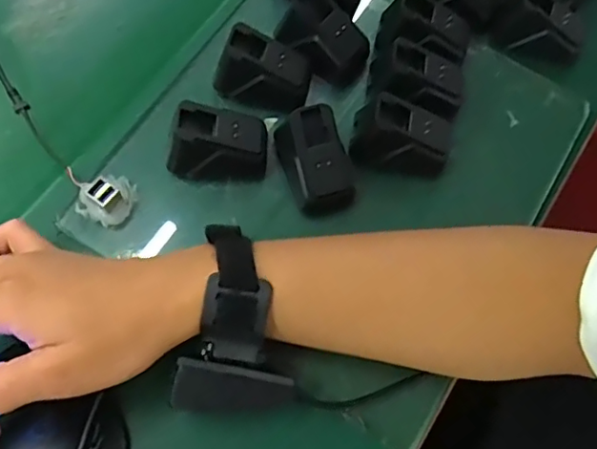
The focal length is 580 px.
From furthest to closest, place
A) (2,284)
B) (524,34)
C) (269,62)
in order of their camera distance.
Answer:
1. (524,34)
2. (269,62)
3. (2,284)

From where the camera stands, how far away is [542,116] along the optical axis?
0.435m

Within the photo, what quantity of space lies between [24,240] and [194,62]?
0.610 ft

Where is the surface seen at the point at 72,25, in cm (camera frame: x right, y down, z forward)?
(-17.8, -15.7, 45.6)

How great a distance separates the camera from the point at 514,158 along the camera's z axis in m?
0.421

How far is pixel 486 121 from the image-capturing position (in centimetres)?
43.3

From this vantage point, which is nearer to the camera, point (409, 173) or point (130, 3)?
point (409, 173)

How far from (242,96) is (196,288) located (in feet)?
0.576

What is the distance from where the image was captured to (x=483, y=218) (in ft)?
1.335

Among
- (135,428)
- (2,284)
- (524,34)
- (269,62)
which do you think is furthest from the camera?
(524,34)

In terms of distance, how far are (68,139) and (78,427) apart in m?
0.195

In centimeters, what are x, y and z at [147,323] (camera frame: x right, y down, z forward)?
(-7.7, 5.0, 29.4)

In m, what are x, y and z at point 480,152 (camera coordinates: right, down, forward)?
(0.132, -0.052, 0.419)

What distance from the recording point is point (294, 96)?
0.411 meters

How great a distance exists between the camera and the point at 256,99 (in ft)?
1.381

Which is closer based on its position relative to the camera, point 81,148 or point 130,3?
point 81,148

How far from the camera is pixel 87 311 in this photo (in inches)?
11.15

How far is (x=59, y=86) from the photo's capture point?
430 millimetres

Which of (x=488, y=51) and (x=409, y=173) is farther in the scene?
(x=488, y=51)

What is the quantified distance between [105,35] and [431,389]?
0.356 m

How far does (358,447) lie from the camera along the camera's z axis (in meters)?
0.350

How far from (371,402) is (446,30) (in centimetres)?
26.8

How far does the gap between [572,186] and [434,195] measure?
1.232ft
